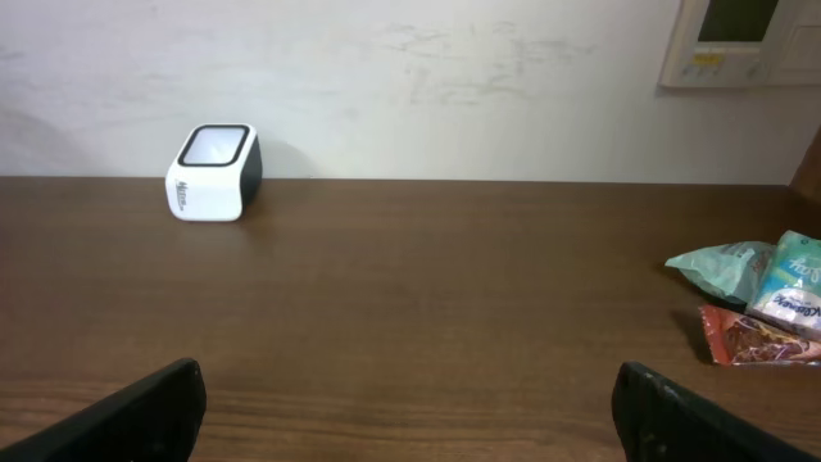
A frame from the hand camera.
Input: Suppose you drive the end effector forward by 40 centimetres. Would you still come up short of the packets?
Output: no
Input: Does aligning the hand with the packets involve moving right?
Output: yes
